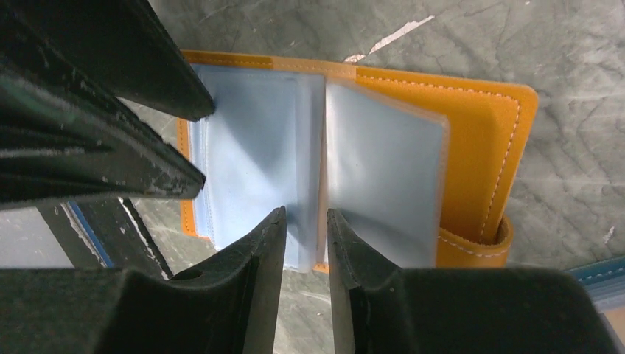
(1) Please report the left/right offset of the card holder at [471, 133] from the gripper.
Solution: Right by 2.4 inches
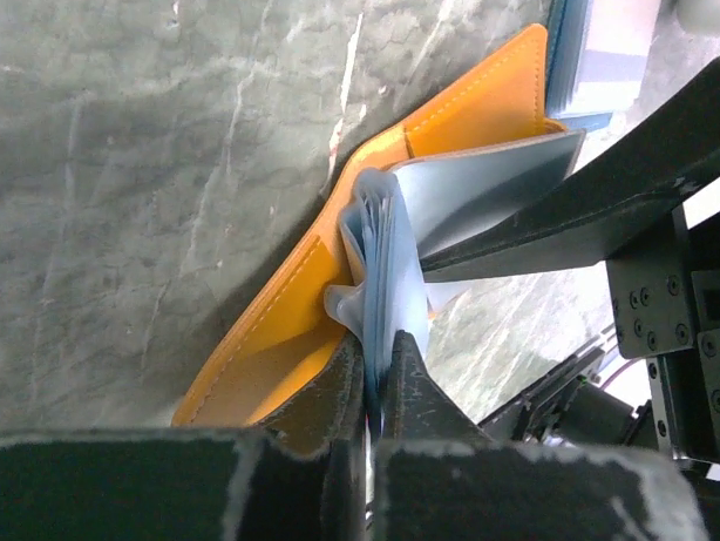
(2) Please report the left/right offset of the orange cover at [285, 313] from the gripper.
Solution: Left by 1.1 inches
